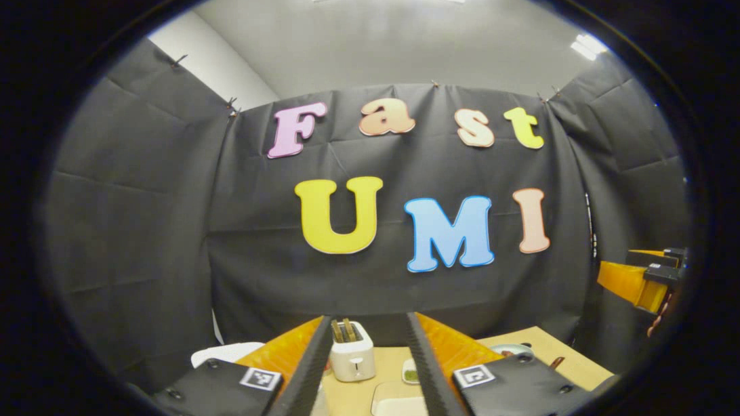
For my depth test, please say which of the spot at x=327, y=64 and the spot at x=375, y=383 is the farther object. Answer in a sentence.
Answer: The spot at x=327, y=64 is further away.
How far from the spot at x=422, y=212 is the spot at x=230, y=133? Answer in millimeters. Tell me briefly.
Answer: About 1139 mm, straight-line.
How far back from the lens is the spot at x=351, y=372? Answer in millimeters. Answer in a sentence.
Answer: That's 490 mm.
What's the z-distance of the spot at x=230, y=133 from the camera? Answer in millimeters. Tell me briefly.
Answer: Approximately 993 mm.
Could you estimate how far the spot at x=262, y=149 is from the camera? Answer in millimeters. Tell me briefly.
Answer: Maybe 955 mm.
